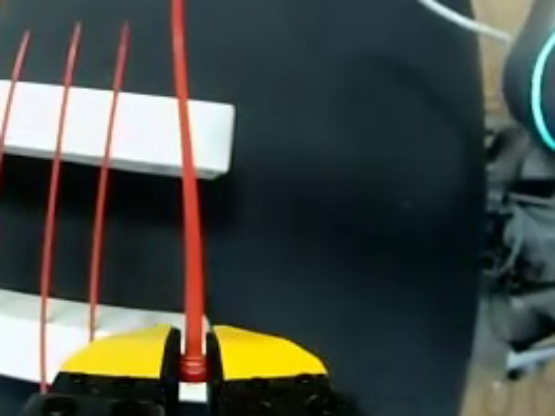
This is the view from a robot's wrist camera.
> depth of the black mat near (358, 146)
From the viewpoint of this photo, the black mat near (358, 146) is 554 mm away.
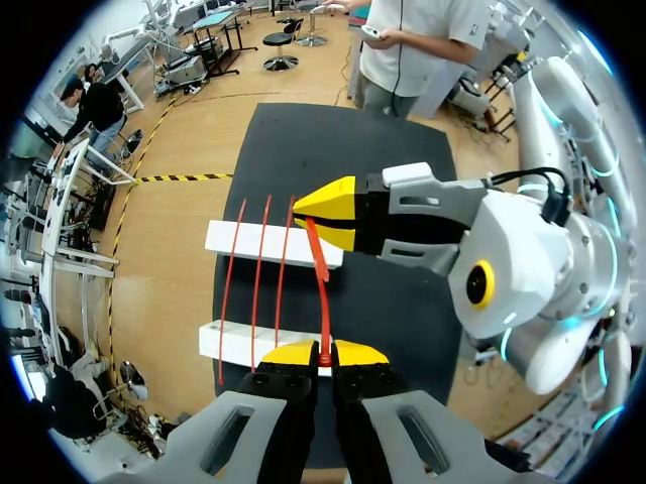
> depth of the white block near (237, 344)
From the viewpoint of this photo, the white block near (237, 344) is 358 mm away.
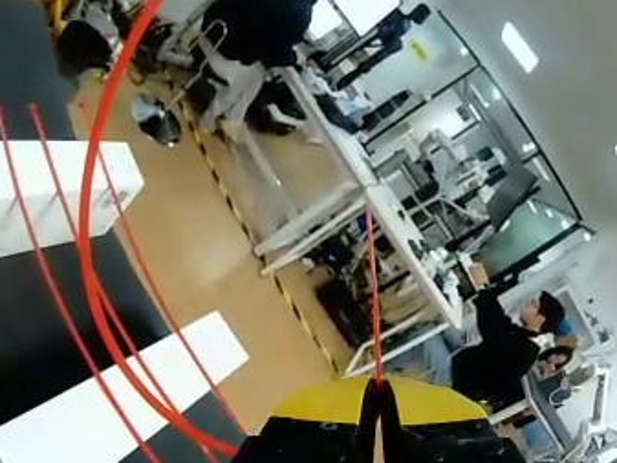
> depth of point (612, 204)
From the viewpoint of this photo, point (612, 204) is 3645 mm away.
